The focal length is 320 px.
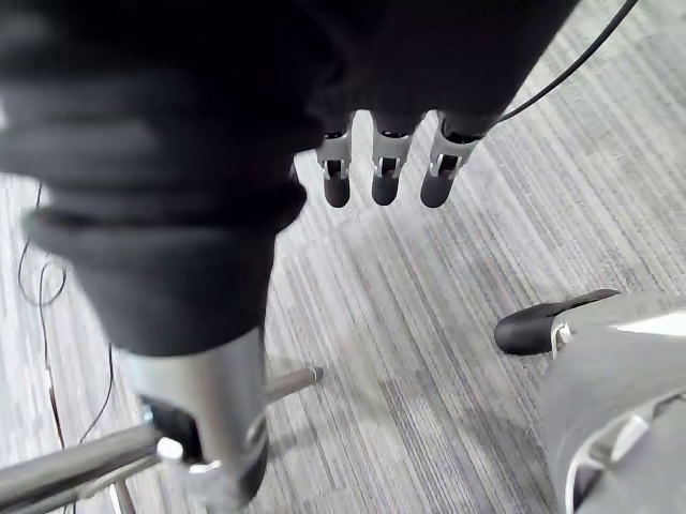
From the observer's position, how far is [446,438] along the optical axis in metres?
0.54

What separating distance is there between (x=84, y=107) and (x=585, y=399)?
0.28m

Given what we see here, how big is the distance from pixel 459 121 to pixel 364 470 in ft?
2.08

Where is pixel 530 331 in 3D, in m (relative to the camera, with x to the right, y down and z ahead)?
(0.286, 0.092, 0.476)

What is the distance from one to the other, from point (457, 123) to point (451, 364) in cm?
51.7

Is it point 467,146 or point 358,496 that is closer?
point 467,146

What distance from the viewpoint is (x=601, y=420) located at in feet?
0.59

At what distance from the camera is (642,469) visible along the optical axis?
0.16m

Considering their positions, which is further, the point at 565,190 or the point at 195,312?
the point at 565,190

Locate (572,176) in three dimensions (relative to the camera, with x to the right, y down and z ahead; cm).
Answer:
(37.4, -14.6, 50.9)

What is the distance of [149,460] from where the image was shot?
12.20 inches

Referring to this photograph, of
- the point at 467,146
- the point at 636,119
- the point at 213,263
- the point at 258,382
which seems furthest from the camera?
the point at 636,119

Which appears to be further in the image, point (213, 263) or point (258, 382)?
point (258, 382)

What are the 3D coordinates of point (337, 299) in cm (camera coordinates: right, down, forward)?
(0.5, 6.0, 63.5)

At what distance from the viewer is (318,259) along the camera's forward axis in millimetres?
658

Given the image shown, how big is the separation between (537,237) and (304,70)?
0.57m

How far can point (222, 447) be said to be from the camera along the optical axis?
10.1cm

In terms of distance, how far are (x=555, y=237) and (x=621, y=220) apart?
89 mm

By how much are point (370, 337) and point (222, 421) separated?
528 millimetres

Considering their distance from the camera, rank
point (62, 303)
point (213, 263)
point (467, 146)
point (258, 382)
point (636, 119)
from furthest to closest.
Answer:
point (62, 303), point (636, 119), point (467, 146), point (258, 382), point (213, 263)

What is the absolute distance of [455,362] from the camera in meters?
0.55

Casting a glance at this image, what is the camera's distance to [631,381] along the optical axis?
19.0cm

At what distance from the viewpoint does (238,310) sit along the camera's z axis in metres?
0.07
